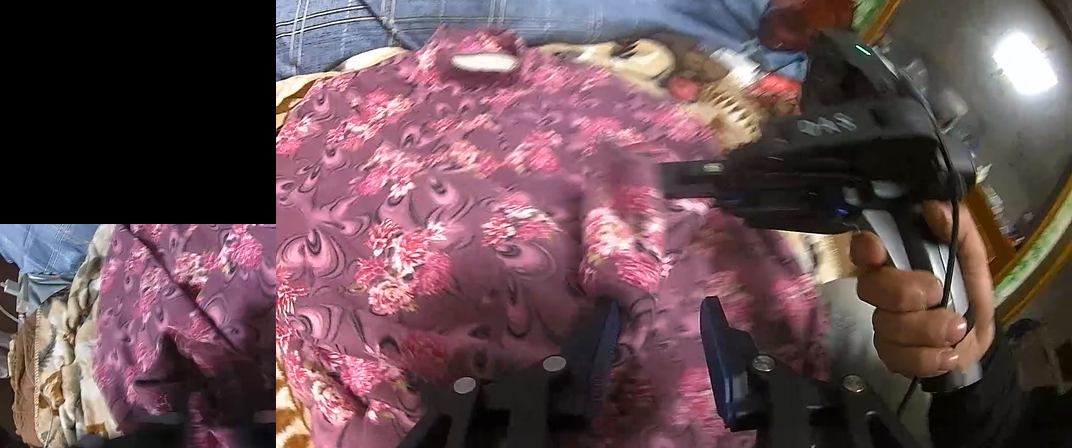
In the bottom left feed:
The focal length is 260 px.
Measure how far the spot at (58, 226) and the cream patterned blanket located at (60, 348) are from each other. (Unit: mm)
274 millimeters
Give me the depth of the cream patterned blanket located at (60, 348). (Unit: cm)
58.4 centimeters
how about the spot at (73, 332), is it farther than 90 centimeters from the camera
No
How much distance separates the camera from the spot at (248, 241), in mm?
154 millimeters
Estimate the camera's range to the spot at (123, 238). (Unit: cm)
34.4 centimeters
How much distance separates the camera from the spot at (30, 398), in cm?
64.1 centimeters
